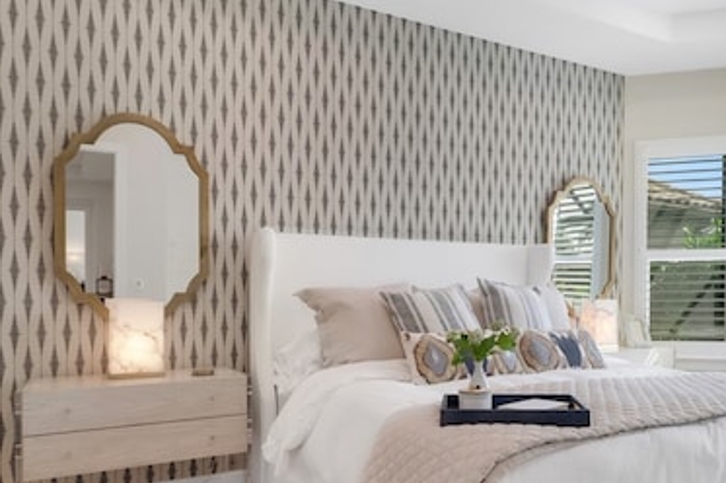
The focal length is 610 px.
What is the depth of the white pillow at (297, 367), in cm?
293.8
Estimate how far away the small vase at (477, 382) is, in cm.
190.1
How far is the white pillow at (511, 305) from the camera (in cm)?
317.4
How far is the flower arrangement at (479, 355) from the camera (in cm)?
205.7
